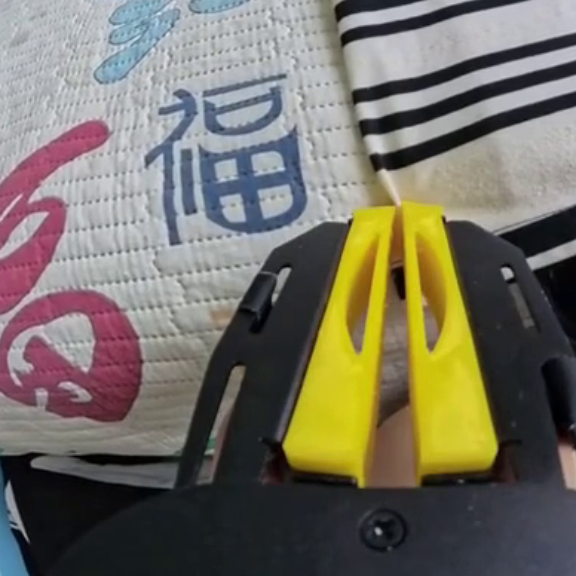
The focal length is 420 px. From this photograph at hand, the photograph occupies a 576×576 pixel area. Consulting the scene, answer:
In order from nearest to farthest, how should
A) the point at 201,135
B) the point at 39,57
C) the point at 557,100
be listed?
the point at 557,100
the point at 201,135
the point at 39,57

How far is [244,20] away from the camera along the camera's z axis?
27.4 centimetres

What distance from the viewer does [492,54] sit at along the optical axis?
0.208 m

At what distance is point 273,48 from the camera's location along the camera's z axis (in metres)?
0.260

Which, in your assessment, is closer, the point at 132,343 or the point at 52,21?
the point at 132,343

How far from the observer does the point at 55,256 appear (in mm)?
262

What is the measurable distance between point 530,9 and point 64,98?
1.176 feet

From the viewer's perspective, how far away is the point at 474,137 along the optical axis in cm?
20.4

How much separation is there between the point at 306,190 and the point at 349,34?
0.374ft

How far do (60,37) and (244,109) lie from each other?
0.231 metres

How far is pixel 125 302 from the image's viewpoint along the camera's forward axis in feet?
0.834

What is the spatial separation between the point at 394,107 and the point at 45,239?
24.2 centimetres

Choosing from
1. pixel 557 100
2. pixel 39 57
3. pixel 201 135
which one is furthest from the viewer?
pixel 39 57

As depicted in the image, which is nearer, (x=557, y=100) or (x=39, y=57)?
(x=557, y=100)

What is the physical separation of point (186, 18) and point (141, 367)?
0.854 feet

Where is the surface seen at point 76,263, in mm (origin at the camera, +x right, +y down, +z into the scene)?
(-137, -11, 259)

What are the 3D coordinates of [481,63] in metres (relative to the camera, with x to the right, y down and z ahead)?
(0.115, -0.136, 0.210)

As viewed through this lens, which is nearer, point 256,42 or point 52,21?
point 256,42

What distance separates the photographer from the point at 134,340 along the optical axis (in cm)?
25.7

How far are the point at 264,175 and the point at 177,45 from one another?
145 mm

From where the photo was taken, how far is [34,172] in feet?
0.906

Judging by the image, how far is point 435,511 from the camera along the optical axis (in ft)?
0.175

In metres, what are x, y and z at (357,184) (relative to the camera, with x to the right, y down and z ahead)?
(0.037, -0.057, 0.224)
